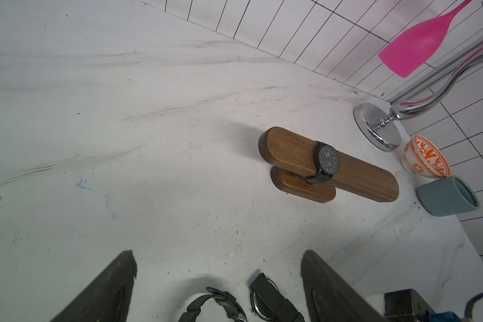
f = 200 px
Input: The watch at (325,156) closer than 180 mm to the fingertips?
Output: nope
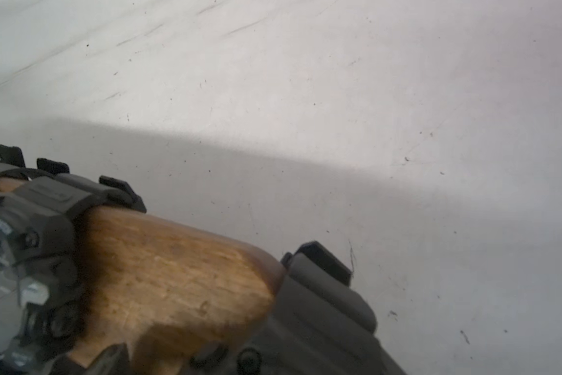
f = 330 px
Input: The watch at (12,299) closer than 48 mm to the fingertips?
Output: nope
